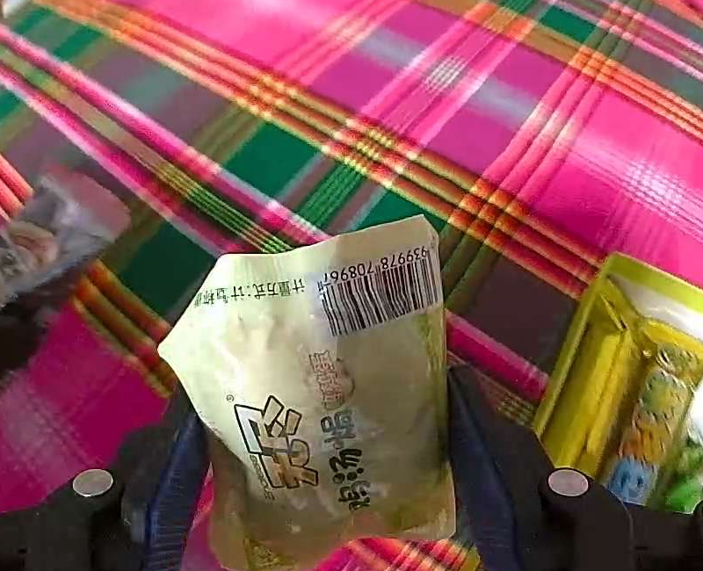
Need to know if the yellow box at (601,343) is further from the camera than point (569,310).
No
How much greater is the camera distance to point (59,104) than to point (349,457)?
0.191 meters
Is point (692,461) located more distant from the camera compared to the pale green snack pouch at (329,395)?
Yes
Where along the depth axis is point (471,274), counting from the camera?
0.230 meters
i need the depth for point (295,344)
0.096 meters
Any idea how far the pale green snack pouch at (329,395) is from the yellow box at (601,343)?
0.132 meters
